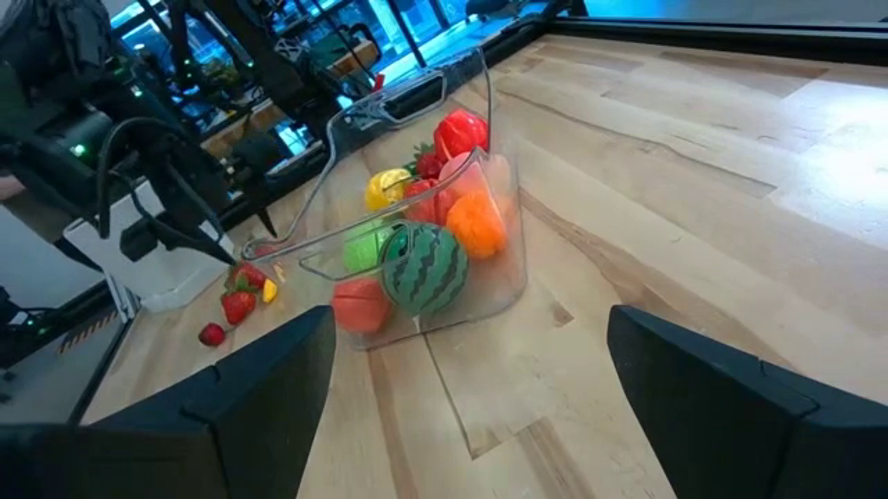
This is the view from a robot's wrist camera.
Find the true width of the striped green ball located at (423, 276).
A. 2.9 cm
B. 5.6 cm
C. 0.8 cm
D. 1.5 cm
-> B
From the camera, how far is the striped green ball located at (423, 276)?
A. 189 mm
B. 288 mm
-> B
